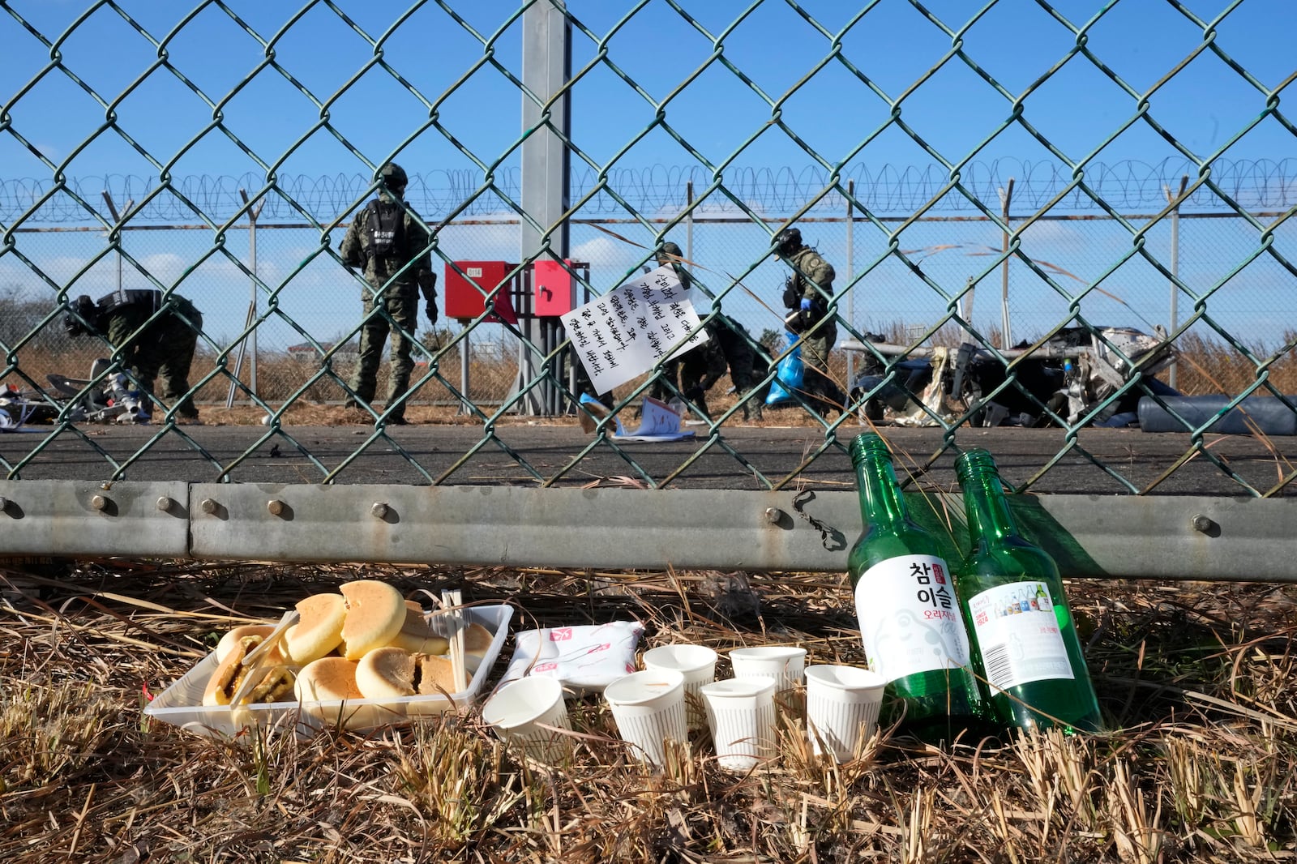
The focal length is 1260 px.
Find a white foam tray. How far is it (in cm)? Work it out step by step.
Location: (321, 712)
Endpoints: (147, 715), (490, 671)
Span in pixels = √((490 - 147)² + (715 - 671)²) = 346 px
Actual span ≈ 23.9 cm
Distance = focal length × actual span / span in pixels = 1260 × 23.9 / 346 = 87.0 cm
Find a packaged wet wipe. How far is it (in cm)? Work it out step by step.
Location: (577, 654)
Endpoints: (509, 662), (639, 645)
Span in pixels = √((639 - 509)² + (662 - 645)²) = 131 px
Actual span ≈ 10.1 cm
Distance = focal length × actual span / span in pixels = 1260 × 10.1 / 131 = 97.1 cm
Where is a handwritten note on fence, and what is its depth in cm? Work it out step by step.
Location: (633, 328)
Endpoints: (577, 356), (691, 297)
Span in pixels = √((691 - 577)² + (356 - 297)²) = 128 px
Actual span ≈ 9.4 cm
Distance = focal length × actual span / span in pixels = 1260 × 9.4 / 128 = 92.5 cm
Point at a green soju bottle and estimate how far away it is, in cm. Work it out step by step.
Location: (909, 610)
Endpoints: (860, 436), (946, 740)
Span in pixels = √((946 - 860)² + (740 - 436)²) = 316 px
Actual span ≈ 21.1 cm
Distance = focal length × actual span / span in pixels = 1260 × 21.1 / 316 = 84.1 cm
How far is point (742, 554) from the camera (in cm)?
92.4
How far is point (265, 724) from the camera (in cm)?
86.2
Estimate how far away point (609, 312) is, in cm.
93.2
